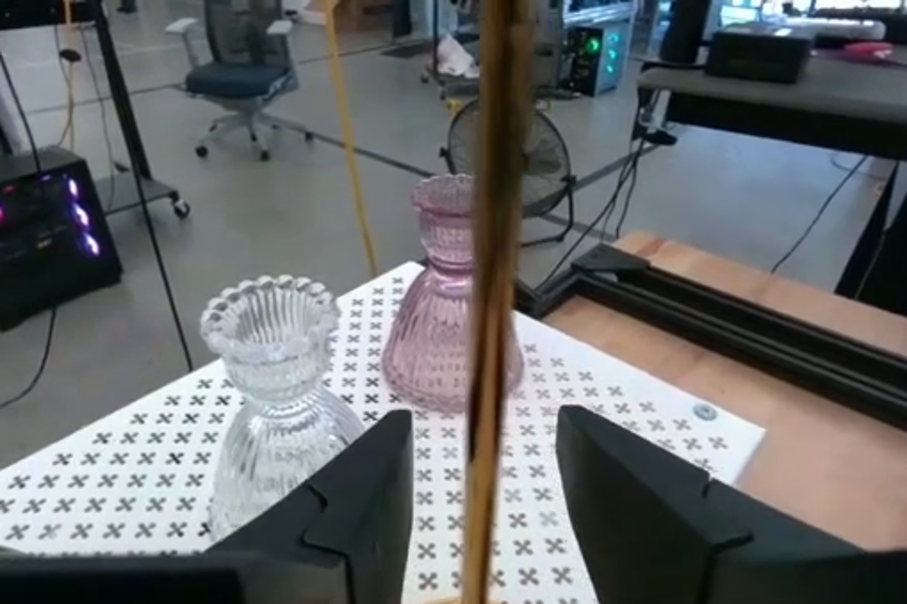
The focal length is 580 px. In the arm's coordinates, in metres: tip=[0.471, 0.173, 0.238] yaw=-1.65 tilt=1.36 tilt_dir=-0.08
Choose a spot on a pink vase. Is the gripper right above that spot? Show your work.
Pink vase: pixel (428, 353)
Where the gripper would land: below the image
Error right in the image ≈ -0.007 m
Error up in the image ≈ 0.126 m
Image right, in the arm's axes = (cos(yaw), sin(yaw)) = (cos(-1.65), sin(-1.65)) = (-0.079, -0.997)
Image up, in the arm's axes = (-sin(yaw), cos(yaw)) = (0.997, -0.079)
Move = error right × image right + error up × image up = -0.007 × (-0.079, -0.997) + 0.126 × (0.997, -0.079) = (0.126, -0.003) m
New position = tip + move = (0.471, 0.173) + (0.126, -0.003) = (0.597, 0.170) m
Distance to move = √(0.126² + (-0.003)²) = 0.126 m
Lined up (within 0.02 m)? 0.126 ≥ 0.02, so no
